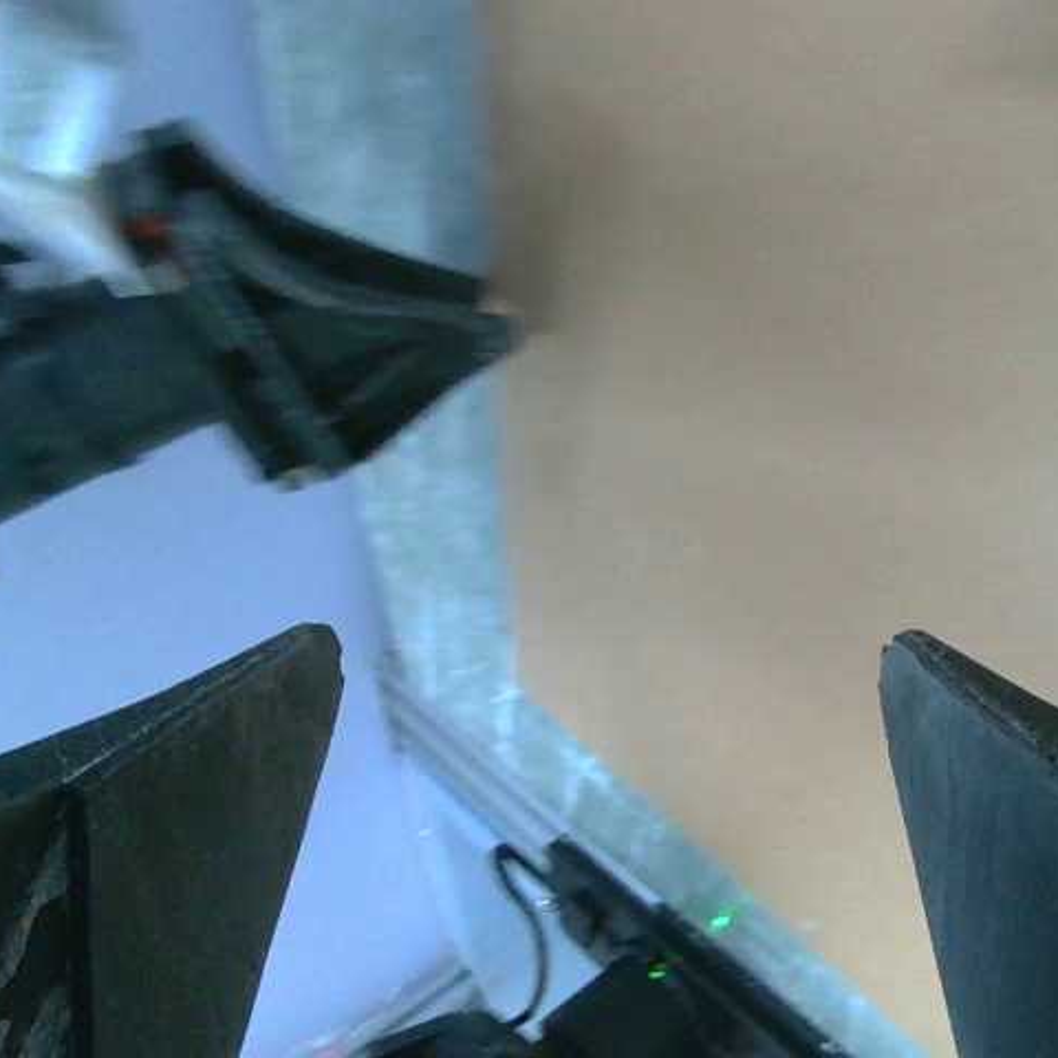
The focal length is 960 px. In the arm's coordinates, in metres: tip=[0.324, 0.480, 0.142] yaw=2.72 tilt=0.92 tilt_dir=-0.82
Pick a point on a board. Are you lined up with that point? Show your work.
Board: at (1017, 397)
Going straight down, the gripper lands at: (1041, 427)
Error right in the picture ≈ -0.007 m
Error up in the picture ≈ 0.005 m
Picture right, in the arm's axes = (cos(yaw), sin(yaw)) = (cos(2.72), sin(2.72)) = (-0.912, 0.409)
Picture up, in the arm's axes = (-sin(yaw), cos(yaw)) = (-0.409, -0.912)
Move = error right · picture right + error up · picture up = -0.007 · (-0.912, 0.409) + 0.005 · (-0.409, -0.912) = (0.004, -0.007) m
Target = tip + move = (0.324, 0.480) + (0.004, -0.007) = (0.328, 0.473) m
Length of the move = √(0.004² + (-0.007)²) = 0.008 m
Lined up (within 0.02 m)? 0.008 < 0.02, so yes
